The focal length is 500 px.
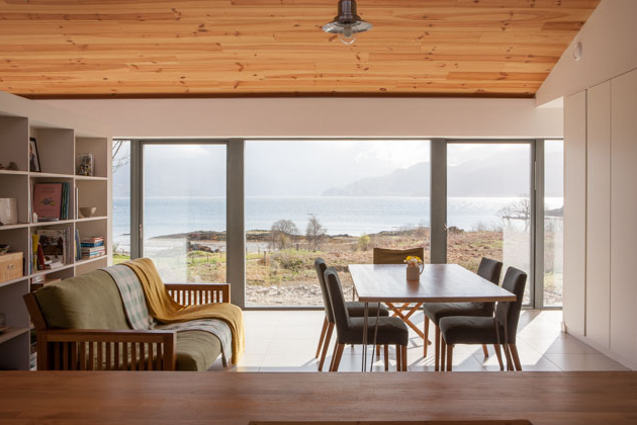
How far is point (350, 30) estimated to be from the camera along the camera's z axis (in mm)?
3071

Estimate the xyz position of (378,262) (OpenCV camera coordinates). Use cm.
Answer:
(61, 50, 503)

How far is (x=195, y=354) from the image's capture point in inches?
118

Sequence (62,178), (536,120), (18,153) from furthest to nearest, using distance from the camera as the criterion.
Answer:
(536,120) → (62,178) → (18,153)

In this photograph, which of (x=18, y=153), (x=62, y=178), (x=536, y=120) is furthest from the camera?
(x=536, y=120)

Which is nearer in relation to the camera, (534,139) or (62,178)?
(62,178)

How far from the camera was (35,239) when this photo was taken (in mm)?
3819

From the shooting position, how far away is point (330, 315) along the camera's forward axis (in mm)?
3831

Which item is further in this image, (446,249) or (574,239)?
(446,249)

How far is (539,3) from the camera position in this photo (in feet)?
13.8

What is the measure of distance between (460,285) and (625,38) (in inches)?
93.5

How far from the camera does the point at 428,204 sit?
5919 mm

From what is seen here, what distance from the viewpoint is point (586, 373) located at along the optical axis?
1.36 meters

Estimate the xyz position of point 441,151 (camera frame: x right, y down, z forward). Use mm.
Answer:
(1437, -716, 5849)

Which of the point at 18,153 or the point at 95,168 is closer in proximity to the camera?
the point at 18,153

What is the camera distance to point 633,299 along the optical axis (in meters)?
3.84

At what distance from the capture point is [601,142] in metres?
4.32

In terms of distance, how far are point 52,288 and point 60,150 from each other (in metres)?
1.73

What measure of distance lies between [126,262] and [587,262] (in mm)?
3998

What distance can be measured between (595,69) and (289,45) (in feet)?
8.94

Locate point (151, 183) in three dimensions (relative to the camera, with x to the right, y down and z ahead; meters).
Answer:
(-1.98, -0.34, 5.92)

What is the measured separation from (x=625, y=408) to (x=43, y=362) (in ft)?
9.47

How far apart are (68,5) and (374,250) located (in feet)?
11.4
